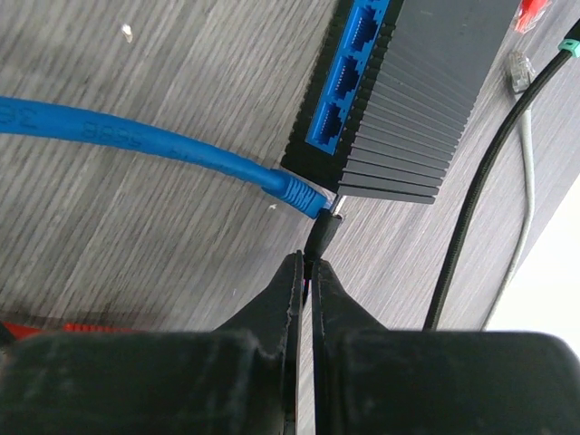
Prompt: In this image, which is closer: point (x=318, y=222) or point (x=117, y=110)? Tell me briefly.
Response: Between point (x=318, y=222) and point (x=117, y=110), the one that comes first in depth is point (x=117, y=110).

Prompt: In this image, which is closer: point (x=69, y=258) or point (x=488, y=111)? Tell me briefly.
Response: Between point (x=69, y=258) and point (x=488, y=111), the one that comes first in depth is point (x=69, y=258).

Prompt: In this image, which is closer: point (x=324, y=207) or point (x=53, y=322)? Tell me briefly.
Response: Between point (x=324, y=207) and point (x=53, y=322), the one that comes first in depth is point (x=53, y=322).

